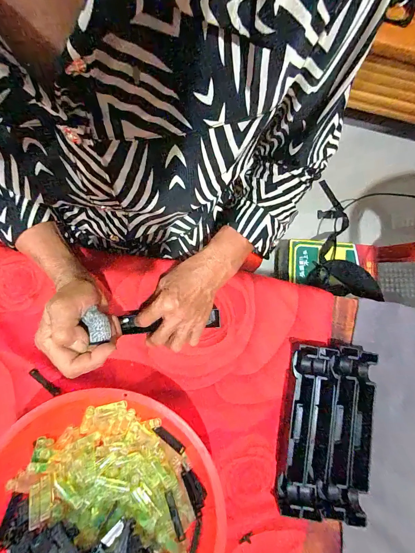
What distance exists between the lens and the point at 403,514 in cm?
33.9

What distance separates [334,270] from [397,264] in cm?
33.3

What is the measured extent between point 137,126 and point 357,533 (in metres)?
0.51

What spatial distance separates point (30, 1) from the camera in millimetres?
125

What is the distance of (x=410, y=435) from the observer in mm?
344

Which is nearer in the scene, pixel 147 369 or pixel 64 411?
pixel 64 411

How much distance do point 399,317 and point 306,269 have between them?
1.472 feet

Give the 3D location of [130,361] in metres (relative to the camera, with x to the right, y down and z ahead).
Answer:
(-0.104, 0.115, 0.354)

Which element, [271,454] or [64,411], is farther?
[271,454]

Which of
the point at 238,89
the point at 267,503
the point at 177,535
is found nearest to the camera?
the point at 238,89

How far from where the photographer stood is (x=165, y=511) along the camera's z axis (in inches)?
11.61

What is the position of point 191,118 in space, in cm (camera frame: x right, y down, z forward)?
(-1.1, -11.3, 18.8)

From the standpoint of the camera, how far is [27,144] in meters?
0.19

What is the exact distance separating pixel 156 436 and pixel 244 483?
12.8cm

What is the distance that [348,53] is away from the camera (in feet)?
0.65

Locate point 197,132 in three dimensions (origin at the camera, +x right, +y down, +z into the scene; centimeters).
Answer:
(-0.7, -10.8, 19.7)

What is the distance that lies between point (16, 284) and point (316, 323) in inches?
16.40

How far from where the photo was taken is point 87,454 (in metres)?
0.31

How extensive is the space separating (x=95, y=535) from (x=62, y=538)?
0.104 ft

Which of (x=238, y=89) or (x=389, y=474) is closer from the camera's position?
(x=238, y=89)

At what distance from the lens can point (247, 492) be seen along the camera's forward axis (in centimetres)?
32.8

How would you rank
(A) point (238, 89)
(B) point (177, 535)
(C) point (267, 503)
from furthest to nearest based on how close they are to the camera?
(C) point (267, 503)
(B) point (177, 535)
(A) point (238, 89)

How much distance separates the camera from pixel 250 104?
18.8cm
